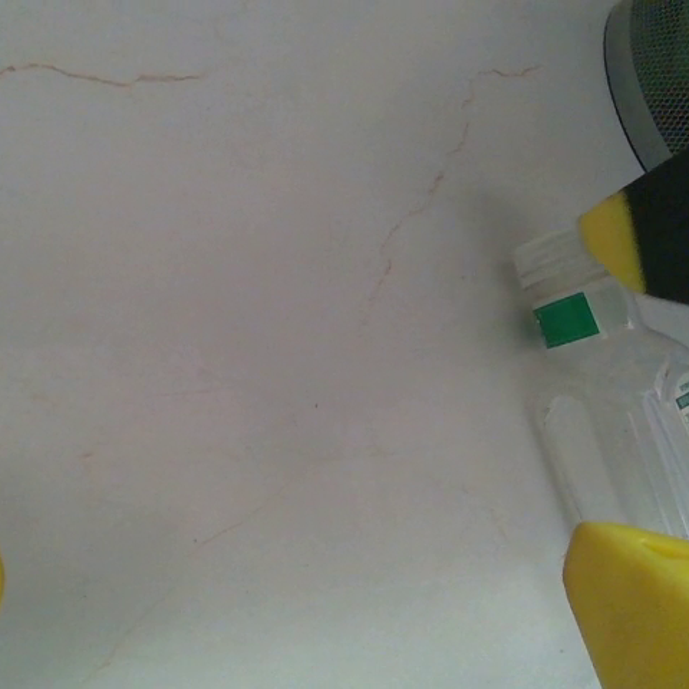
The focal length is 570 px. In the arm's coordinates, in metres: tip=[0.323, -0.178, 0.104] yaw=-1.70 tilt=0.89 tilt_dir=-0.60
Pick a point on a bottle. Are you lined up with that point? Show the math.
Bottle: at (652, 386)
Going straight down, the gripper lands at: (138, 543)
Offset right in the picture ≈ 0.190 m
Offset up in the picture ≈ 0.055 m
Picture right, in the arm's axes = (cos(yaw), sin(yaw)) = (cos(-1.70), sin(-1.70)) = (-0.129, -0.992)
Picture up, in the arm's axes = (-sin(yaw), cos(yaw)) = (0.992, -0.129)
Move = offset right × picture right + offset up × picture up = 0.190 × (-0.129, -0.992) + 0.055 × (0.992, -0.129) = (0.030, -0.196) m
New position = tip + move = (0.323, -0.178) + (0.030, -0.196) = (0.353, -0.374) m
Length of the move = √(0.030² + (-0.196)²) = 0.198 m
Lined up (within 0.02 m)? 0.198 ≥ 0.02, so no
